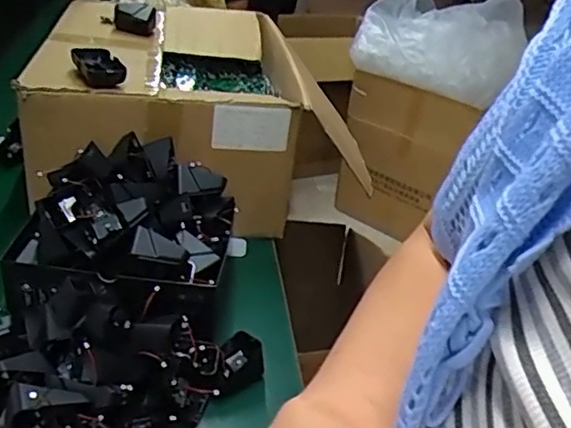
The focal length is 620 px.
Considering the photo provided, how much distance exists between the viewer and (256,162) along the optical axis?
2.750 feet

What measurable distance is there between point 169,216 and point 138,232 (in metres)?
0.076

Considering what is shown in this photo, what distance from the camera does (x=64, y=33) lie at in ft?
3.172

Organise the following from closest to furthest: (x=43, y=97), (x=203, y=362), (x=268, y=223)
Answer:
(x=203, y=362), (x=43, y=97), (x=268, y=223)

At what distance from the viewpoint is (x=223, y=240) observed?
755mm

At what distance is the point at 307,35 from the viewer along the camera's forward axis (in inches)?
96.53

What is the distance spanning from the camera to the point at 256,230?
89.3 centimetres

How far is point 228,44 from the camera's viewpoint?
1.099 m

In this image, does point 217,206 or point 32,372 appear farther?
point 217,206

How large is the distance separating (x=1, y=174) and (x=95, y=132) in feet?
1.081

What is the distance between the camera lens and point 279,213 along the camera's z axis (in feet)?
2.916

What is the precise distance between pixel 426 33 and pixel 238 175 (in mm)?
1435

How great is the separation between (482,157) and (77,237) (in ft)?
1.620

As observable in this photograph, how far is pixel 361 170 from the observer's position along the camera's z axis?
915 mm

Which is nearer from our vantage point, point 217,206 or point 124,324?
point 124,324

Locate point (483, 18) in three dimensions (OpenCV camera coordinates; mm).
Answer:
(650, -644, 2083)

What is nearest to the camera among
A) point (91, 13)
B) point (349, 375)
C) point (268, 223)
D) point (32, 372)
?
point (349, 375)

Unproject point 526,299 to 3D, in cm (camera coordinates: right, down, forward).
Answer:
(7.9, 2.8, 20.9)

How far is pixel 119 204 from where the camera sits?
0.683 m

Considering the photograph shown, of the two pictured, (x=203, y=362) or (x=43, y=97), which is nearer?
(x=203, y=362)

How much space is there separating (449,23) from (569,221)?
80.27 inches

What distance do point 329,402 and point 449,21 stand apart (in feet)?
6.675

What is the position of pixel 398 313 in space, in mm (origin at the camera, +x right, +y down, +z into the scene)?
(55, 49, 309)
